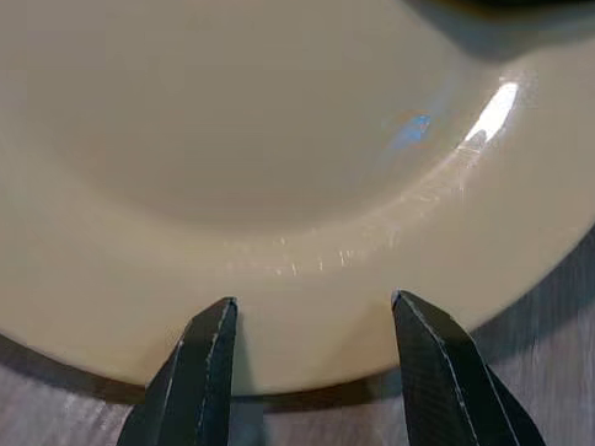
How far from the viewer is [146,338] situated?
100 mm

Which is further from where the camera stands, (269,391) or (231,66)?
(231,66)

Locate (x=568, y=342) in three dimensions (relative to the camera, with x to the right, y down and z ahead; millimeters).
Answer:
(63, 28, 118)

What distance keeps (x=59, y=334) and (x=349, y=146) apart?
0.253ft

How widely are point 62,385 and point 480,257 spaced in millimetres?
97

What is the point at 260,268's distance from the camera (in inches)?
4.45

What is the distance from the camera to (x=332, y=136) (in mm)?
121

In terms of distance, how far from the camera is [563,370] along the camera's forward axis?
11.4 cm

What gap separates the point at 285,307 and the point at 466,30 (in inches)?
3.21

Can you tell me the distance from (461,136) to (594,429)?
0.232 ft

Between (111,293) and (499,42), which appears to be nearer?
(111,293)

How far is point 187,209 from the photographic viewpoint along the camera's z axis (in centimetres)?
11.7

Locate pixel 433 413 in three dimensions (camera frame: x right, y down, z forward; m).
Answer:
(0.022, 0.031, 0.082)

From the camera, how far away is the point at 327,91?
122 mm

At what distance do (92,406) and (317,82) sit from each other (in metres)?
0.09

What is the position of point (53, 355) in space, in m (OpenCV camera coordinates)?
(-0.049, 0.027, 0.096)

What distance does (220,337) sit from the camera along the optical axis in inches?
3.55

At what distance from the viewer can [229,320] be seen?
0.322 ft

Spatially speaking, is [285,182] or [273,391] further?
[285,182]

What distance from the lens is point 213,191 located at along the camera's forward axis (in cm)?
11.8

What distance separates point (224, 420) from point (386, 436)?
0.04 m
